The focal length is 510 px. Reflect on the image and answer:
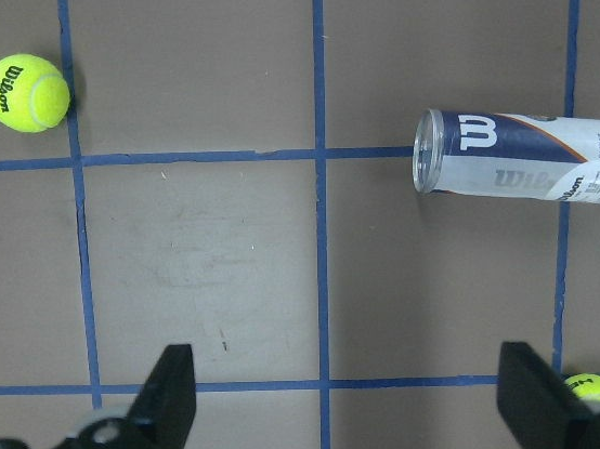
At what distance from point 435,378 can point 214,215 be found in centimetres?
27.7

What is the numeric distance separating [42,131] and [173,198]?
0.139 meters

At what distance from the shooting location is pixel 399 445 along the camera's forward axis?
1.712 ft

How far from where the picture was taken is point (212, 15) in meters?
0.473

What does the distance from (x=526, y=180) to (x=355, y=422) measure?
0.962 ft

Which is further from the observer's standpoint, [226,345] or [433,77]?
[226,345]

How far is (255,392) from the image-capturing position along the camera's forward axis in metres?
0.518

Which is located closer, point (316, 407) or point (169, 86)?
point (169, 86)

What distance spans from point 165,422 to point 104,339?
0.437 m

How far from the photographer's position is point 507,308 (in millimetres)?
502

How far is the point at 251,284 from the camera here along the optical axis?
504 mm

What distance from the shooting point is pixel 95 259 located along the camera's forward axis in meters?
0.504

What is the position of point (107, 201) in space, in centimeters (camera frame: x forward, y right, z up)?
(49.7, -18.7, 2.2)

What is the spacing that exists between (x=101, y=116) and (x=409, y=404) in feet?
1.372

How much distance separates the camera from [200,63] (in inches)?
18.84

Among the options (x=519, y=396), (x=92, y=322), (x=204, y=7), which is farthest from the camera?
(x=92, y=322)

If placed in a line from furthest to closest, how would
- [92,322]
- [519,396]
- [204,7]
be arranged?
[92,322], [204,7], [519,396]

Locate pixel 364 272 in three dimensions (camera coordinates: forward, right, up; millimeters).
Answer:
(500, 64, -47)

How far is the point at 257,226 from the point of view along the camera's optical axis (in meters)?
0.497

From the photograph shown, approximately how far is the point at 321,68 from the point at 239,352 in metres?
0.290

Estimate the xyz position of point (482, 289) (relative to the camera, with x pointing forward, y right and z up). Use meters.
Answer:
(0.500, 0.181, -0.065)

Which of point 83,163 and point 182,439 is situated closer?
point 182,439

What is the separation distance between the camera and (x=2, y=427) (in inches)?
20.83
